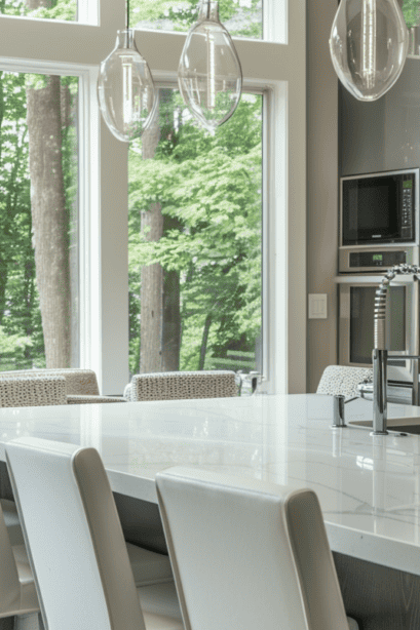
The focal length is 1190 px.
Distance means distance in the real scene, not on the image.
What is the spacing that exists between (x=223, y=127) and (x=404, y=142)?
0.90 meters

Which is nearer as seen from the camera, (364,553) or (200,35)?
(364,553)

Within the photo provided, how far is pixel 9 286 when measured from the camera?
5.41 metres

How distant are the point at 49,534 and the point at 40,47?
144 inches

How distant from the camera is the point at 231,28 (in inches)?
230

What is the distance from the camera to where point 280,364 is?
19.3ft

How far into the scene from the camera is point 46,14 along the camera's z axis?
5.43 metres

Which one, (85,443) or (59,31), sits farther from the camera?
(59,31)

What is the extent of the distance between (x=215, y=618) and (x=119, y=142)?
405cm

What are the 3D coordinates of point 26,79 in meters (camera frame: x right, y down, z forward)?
(-0.82, -1.06, 5.43)

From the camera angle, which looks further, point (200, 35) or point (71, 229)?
point (71, 229)

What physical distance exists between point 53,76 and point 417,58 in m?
1.66

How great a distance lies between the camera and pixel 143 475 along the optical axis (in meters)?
2.12

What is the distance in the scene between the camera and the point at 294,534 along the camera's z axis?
1429 mm

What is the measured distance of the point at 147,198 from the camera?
5.67 metres

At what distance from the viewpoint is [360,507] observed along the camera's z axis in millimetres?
1811

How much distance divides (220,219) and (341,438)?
322 centimetres

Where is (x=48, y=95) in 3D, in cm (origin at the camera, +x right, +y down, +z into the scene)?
(-73, -99, 549)

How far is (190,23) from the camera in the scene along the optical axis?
18.7ft

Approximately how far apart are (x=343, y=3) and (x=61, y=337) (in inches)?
117

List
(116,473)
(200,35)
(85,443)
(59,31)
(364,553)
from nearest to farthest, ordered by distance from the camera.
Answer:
1. (364,553)
2. (116,473)
3. (85,443)
4. (200,35)
5. (59,31)

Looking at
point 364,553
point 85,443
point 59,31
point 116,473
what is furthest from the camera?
point 59,31

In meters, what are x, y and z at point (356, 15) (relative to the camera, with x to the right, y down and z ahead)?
(0.35, -0.70, 2.83)
